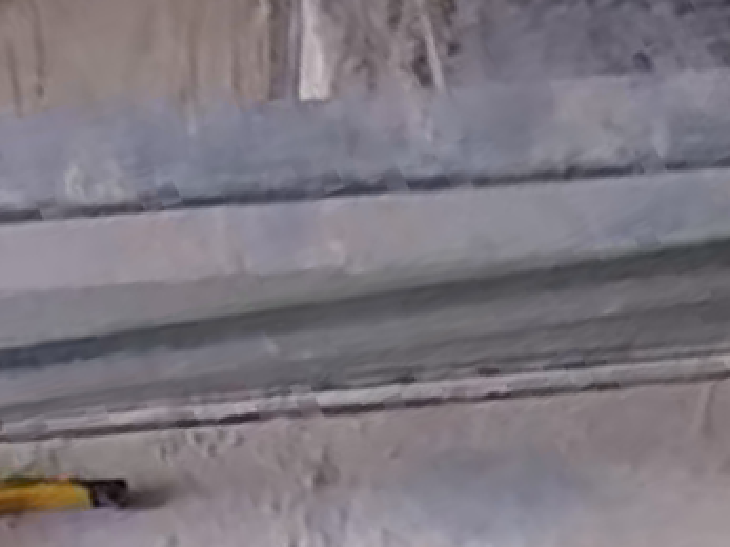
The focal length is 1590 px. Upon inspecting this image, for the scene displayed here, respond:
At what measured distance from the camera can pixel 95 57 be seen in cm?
198.8

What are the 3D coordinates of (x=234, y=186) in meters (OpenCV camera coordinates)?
(-0.107, -0.072, 1.301)

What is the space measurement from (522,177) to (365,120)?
0.453 ft

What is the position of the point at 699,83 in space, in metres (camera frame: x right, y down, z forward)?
(0.292, -0.167, 1.408)

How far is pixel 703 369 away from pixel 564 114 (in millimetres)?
288

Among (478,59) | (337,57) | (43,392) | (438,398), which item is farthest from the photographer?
(337,57)

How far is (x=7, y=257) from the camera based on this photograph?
1.23m

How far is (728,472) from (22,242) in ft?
1.85

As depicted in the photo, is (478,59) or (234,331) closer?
(234,331)

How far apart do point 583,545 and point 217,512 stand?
0.806ft

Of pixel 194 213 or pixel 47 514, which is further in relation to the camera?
pixel 194 213

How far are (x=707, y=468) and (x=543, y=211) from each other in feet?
0.95

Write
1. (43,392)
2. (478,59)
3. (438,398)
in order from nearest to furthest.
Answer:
(43,392) < (438,398) < (478,59)

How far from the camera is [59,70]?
2002 mm

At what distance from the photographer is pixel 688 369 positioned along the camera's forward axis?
1.16 m

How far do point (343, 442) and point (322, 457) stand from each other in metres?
0.02

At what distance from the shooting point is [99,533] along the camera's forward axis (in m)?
1.07

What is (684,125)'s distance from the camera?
4.501 ft

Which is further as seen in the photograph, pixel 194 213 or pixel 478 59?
pixel 478 59

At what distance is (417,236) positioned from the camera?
128.8 cm

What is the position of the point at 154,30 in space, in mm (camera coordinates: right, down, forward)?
(-262, -303, 1965)

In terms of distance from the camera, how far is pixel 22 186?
50.41 inches

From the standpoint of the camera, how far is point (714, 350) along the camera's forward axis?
114.9 centimetres
